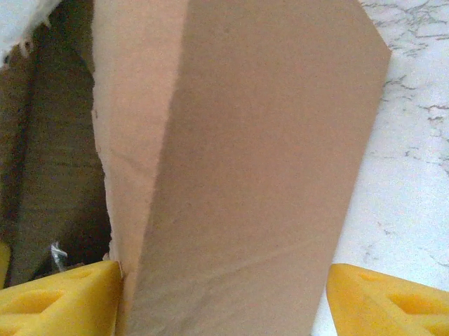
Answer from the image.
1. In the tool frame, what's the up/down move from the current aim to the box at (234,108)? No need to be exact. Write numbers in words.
five centimetres up
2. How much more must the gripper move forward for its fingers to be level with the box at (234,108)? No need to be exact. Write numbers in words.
two centimetres
